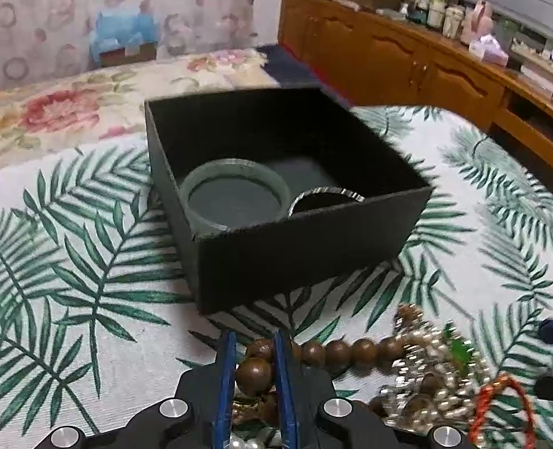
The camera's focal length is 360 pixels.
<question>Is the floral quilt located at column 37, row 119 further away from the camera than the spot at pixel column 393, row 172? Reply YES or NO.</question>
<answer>YES.</answer>
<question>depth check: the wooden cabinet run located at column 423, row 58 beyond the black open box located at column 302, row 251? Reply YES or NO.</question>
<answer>YES.</answer>
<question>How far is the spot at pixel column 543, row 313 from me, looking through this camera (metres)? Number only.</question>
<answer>0.195</answer>
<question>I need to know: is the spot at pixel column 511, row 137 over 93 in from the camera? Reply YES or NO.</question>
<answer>NO.</answer>
